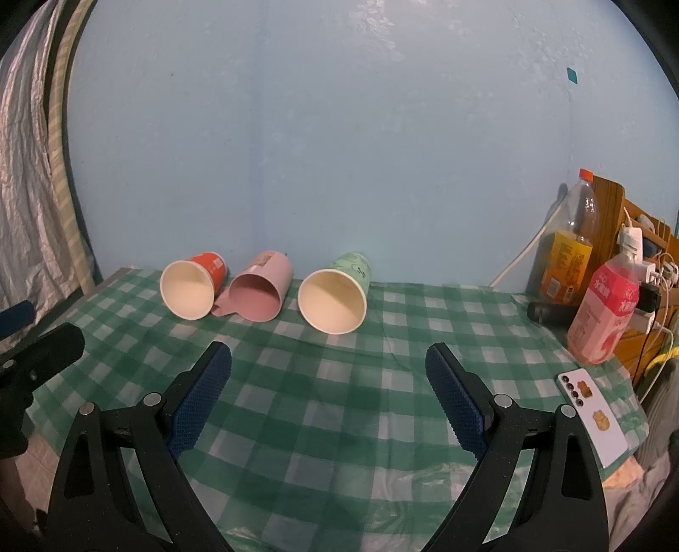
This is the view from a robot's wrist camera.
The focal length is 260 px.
What's the overall length of the pink mug in millimetres? Answer in a sentence.

The actual length of the pink mug is close to 107 millimetres.

What distance is the green paper cup from the camera at in millimetres? Answer in a sentence.

The green paper cup has a depth from the camera of 368 millimetres.

narrower than 200 millimetres, the pink mug? True or false?

true

What's the camera depth reading for the green checked cloth in millimetres? Answer in a sentence.

The green checked cloth has a depth from the camera of 192 millimetres.

The pink mug at pixel x=255, y=294 is how far from the green paper cup at pixel x=331, y=296 in millimetres? Answer in a sentence.

A string stretched from the green paper cup at pixel x=331, y=296 to the pink mug at pixel x=255, y=294 would measure 108 millimetres.

